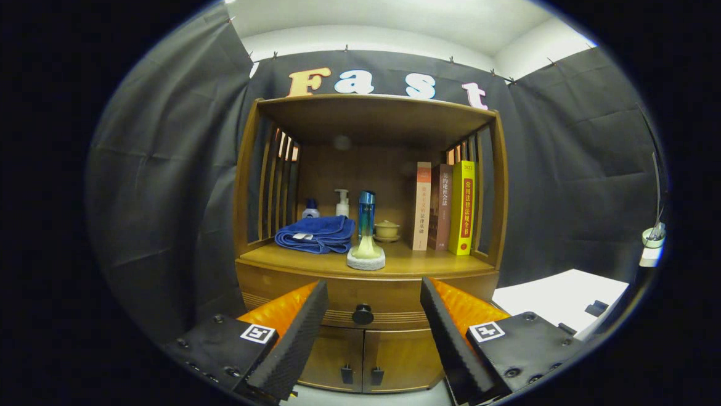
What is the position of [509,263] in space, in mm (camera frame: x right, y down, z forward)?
(947, 451, 981)

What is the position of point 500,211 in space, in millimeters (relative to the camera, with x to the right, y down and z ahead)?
(287, 21, 346)

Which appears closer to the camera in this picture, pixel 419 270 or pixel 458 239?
pixel 419 270

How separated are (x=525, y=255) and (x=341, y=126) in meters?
1.37

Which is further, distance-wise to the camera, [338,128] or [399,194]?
[399,194]

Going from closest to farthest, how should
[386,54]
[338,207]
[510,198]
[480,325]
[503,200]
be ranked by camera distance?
[480,325] < [503,200] < [338,207] < [510,198] < [386,54]

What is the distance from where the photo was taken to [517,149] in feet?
3.45

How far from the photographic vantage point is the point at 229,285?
882mm

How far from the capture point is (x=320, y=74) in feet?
3.80

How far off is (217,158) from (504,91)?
2.24 meters

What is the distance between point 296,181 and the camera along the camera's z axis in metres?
0.70

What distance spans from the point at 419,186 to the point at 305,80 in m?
1.26

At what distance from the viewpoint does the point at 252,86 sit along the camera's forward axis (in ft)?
3.69

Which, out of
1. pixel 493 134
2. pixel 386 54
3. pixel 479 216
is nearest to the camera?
pixel 493 134

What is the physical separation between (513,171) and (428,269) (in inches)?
45.59

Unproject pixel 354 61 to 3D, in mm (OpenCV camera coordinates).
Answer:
(-69, -1269, 1205)

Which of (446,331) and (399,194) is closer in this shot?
(446,331)

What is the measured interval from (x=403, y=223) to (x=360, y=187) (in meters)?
0.22

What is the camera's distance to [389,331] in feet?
1.06

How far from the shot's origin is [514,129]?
3.553ft

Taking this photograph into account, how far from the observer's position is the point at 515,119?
109.8cm

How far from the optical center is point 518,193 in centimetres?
101.2

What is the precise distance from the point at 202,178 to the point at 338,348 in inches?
40.16
